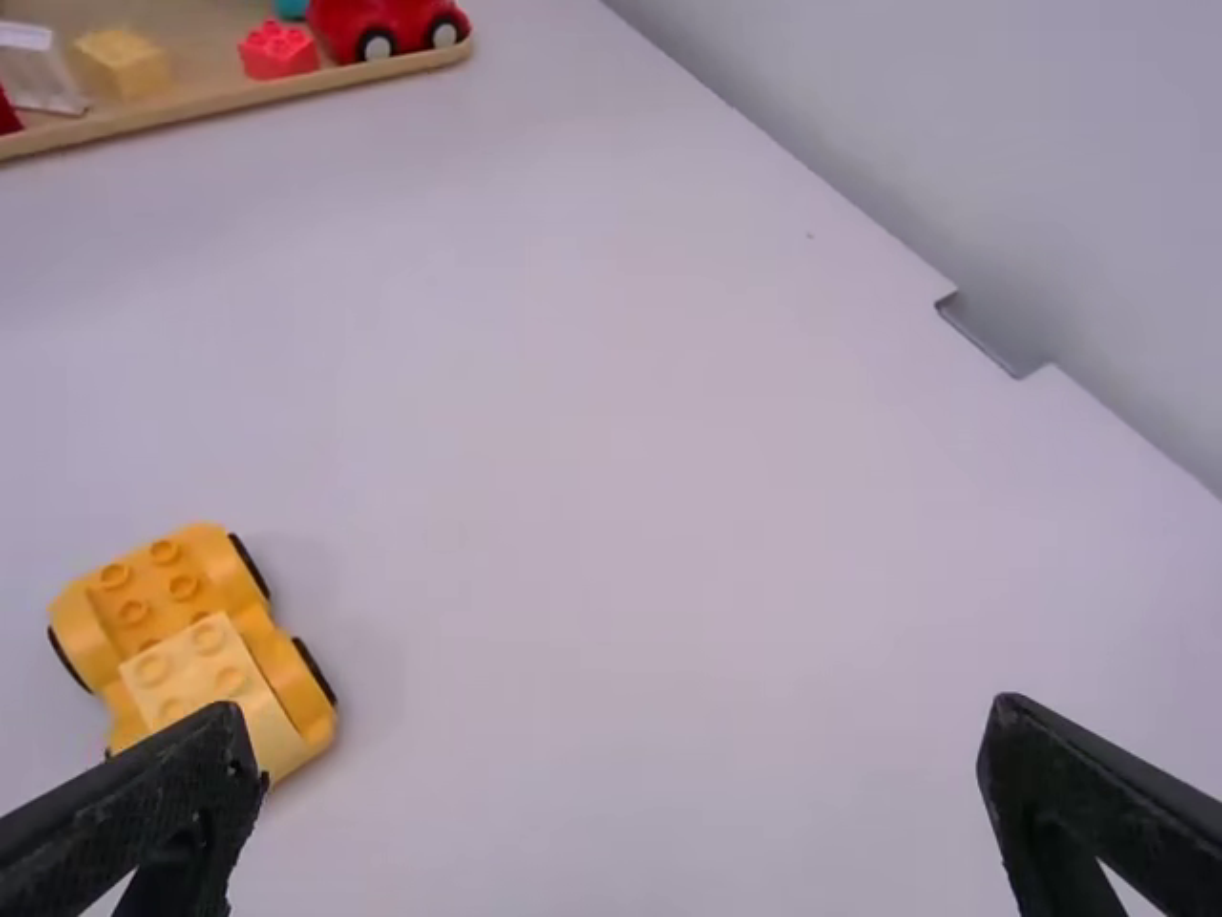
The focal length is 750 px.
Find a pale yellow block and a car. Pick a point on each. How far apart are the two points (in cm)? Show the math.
Pale yellow block: at (201, 667), depth ≈ 21.6 cm
Car: at (354, 29), depth ≈ 45.2 cm
Offset in the image plane ≈ 32.7 cm
Depth offset = 45.2 - 21.6 = 23.6 cm
Total distance = sqrt(offset in the image plane^2 + depth offset^2) = sqrt(32.7^2 + 23.6^2) = 40.3 cm
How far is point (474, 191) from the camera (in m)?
0.42
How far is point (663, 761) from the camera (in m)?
0.26
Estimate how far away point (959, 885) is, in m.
0.25
